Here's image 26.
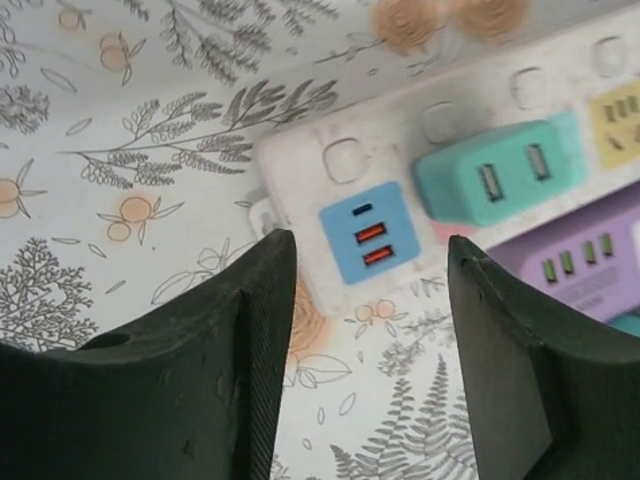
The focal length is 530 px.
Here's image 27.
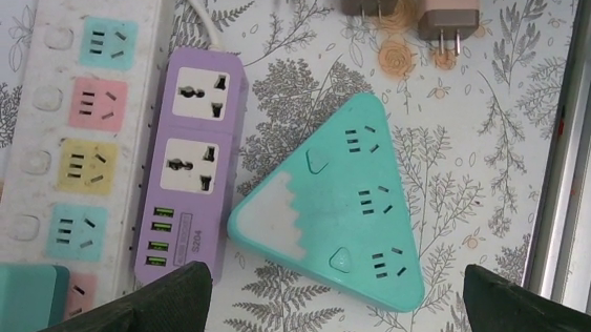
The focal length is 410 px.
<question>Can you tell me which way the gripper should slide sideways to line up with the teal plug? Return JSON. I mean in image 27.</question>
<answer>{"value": "left"}</answer>
